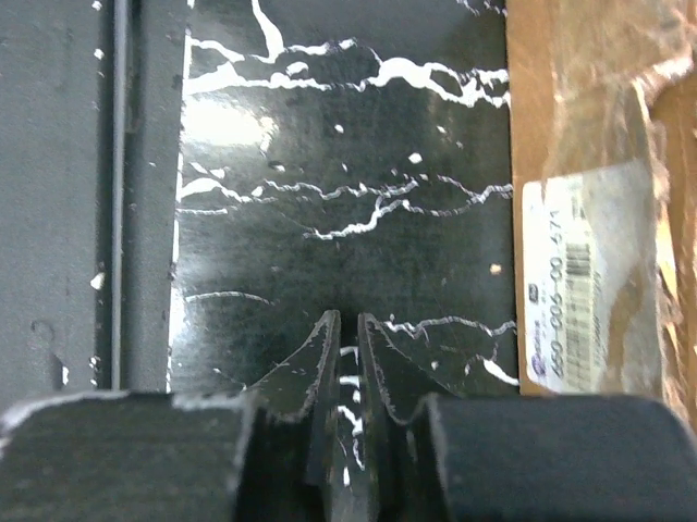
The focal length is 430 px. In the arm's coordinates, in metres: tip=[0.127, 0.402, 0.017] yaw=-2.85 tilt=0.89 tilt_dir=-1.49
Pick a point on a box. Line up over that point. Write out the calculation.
Box: at (577, 131)
Spot straight below the gripper: (347, 321)
Gap right in the picture ≈ 0.067 m
Gap up in the picture ≈ 0.060 m
Picture right, in the arm's axes = (cos(yaw), sin(yaw)) = (cos(-2.85), sin(-2.85)) = (-0.958, -0.287)
Picture up, in the arm's axes = (-sin(yaw), cos(yaw)) = (0.287, -0.958)
Move = gap right × picture right + gap up × picture up = 0.067 × (-0.958, -0.287) + 0.060 × (0.287, -0.958) = (-0.047, -0.077) m
New position = tip + move = (0.127, 0.402) + (-0.047, -0.077) = (0.080, 0.325) m
Length of the move = √((-0.047)² + (-0.077)²) = 0.090 m
Already lined up (within 0.02 m)? 0.090 ≥ 0.02, so no
